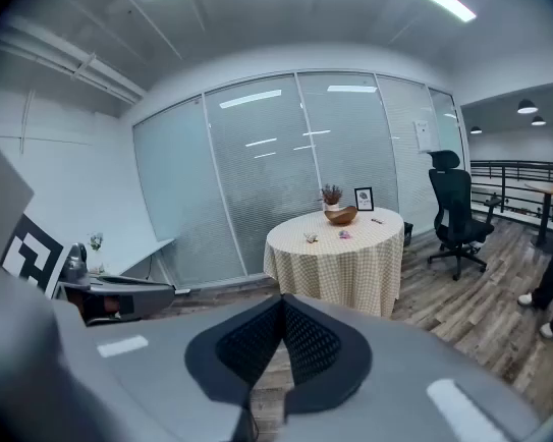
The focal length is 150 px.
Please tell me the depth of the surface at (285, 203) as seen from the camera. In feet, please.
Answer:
5.6 ft.
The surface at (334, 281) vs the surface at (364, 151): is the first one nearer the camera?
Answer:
Yes.
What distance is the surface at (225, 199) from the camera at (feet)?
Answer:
5.5 ft.
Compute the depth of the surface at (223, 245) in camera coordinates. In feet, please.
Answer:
5.9 ft.
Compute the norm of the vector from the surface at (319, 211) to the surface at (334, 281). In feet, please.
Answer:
3.7 ft.
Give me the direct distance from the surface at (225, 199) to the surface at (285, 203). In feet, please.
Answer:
2.2 ft.
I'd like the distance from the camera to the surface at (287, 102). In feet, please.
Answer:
4.7 ft.
